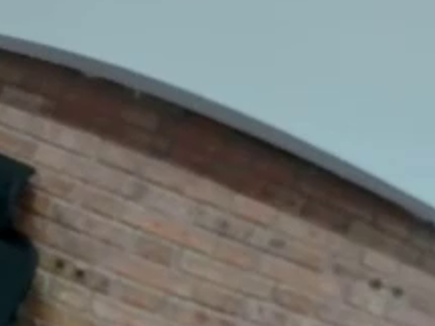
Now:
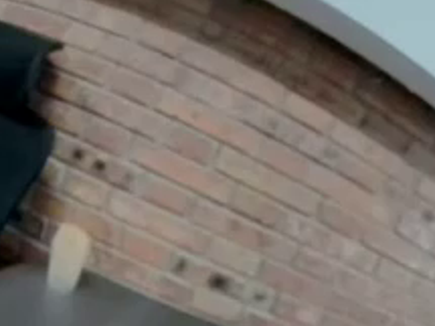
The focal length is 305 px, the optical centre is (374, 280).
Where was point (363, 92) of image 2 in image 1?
[300, 183]
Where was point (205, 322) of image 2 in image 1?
out of view
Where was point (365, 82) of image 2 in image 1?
[301, 174]
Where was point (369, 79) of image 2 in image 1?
[305, 171]
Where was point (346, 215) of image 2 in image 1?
[299, 295]
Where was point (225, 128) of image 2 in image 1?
[183, 233]
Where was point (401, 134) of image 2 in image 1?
[340, 216]
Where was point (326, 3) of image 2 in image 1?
[252, 116]
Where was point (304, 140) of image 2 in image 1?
[253, 235]
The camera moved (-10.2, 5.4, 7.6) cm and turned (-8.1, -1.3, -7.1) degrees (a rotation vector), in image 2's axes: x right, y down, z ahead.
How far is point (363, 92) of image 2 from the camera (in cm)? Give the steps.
In image 1: (300, 183)
Lens distortion: too large to triangulate
Depth by eye ≈ 60.7 cm
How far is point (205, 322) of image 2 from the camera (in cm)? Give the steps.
In image 1: out of view, so can't triangulate
Depth by eye ≈ 58.2 cm
